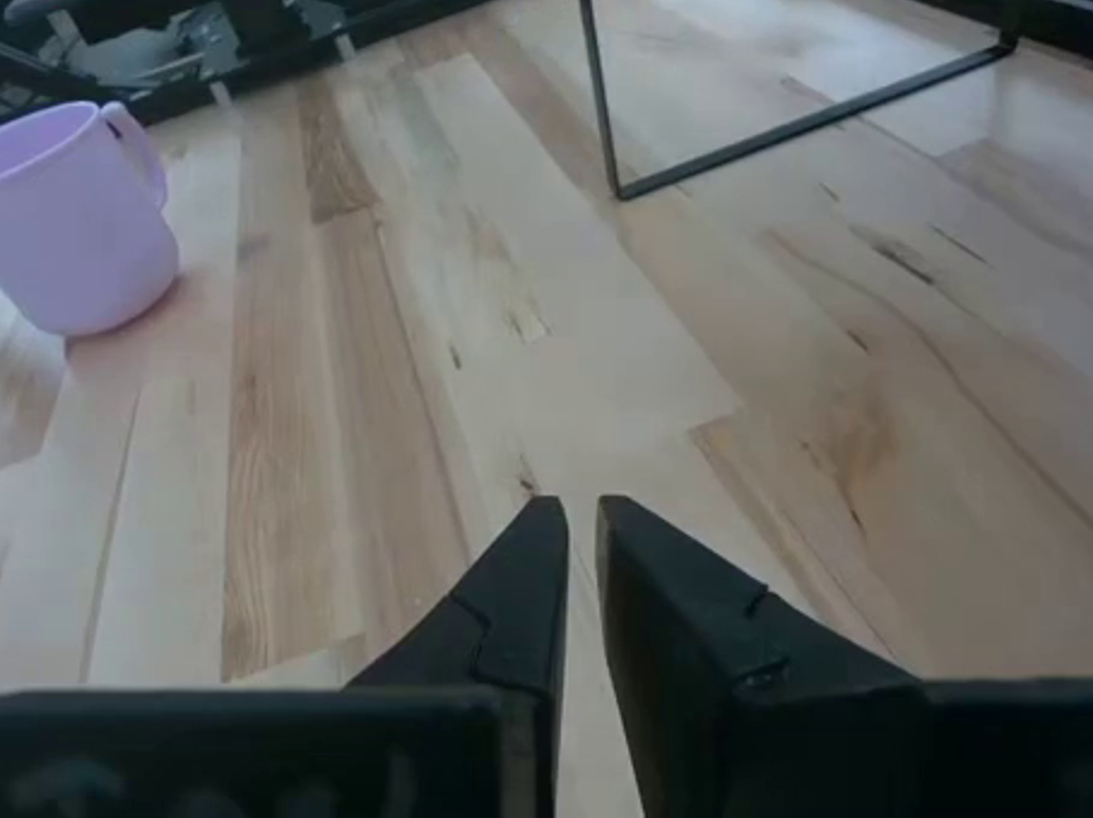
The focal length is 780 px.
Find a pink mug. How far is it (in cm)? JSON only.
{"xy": [49, 191], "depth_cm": 34.3}
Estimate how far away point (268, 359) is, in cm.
33.8
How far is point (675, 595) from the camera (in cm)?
7.7
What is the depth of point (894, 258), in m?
0.280
